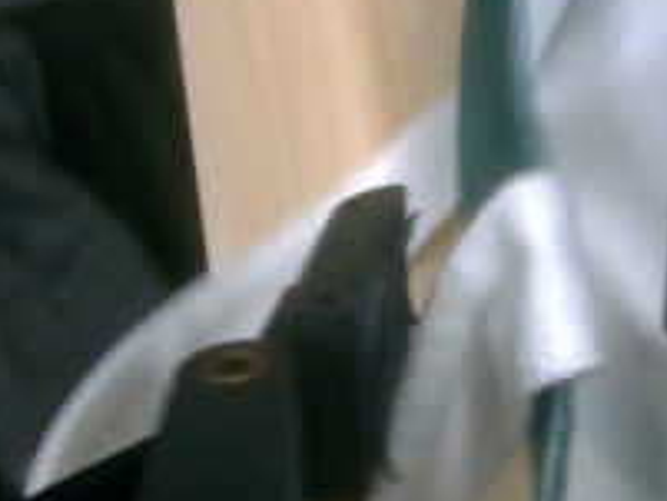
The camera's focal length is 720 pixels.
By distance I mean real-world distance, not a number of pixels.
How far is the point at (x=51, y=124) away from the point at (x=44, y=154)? About 1.4 cm
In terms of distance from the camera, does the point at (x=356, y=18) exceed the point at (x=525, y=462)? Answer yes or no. Yes
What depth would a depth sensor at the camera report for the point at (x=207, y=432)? About 6.4 cm
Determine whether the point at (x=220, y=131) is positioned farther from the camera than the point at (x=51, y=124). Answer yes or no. No
